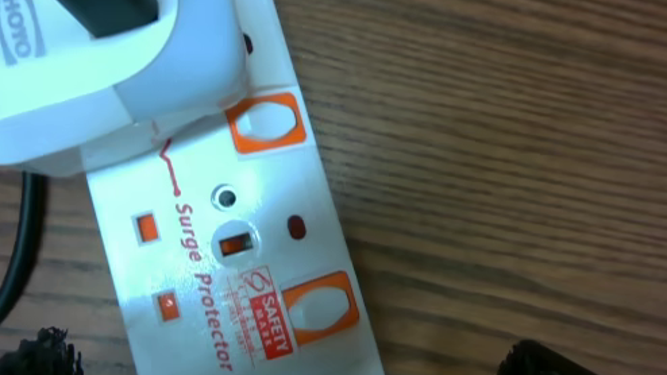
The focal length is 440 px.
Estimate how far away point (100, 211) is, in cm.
12.0
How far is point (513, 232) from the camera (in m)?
0.148
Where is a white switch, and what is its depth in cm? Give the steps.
Pixel: (322, 305)
Opposite edges: (290, 308), (349, 308)
Apparent size = 349 − 290 = 59 px
True size ≈ 1.6 cm
Depth = focal length × true size ÷ apparent size = 440 × 1.6 ÷ 59 = 11.9 cm
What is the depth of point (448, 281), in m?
0.146
